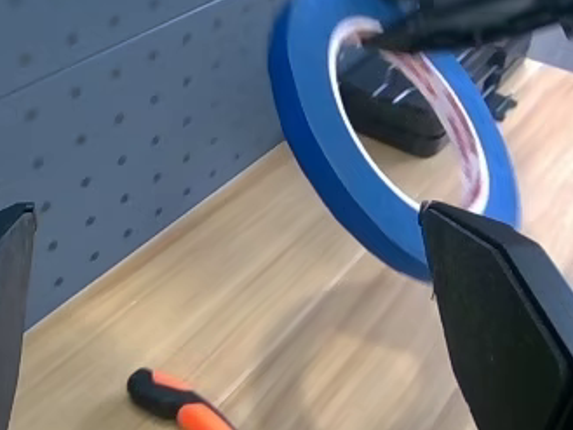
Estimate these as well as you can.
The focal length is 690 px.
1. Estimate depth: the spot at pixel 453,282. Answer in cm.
12.4 cm.
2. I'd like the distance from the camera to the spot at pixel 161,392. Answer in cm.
30.2 cm.
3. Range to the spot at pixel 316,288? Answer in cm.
36.5 cm.
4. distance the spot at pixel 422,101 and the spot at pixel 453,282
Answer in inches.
13.4 in.
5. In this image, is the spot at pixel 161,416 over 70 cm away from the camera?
No.
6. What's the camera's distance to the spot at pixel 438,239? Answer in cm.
13.0 cm.
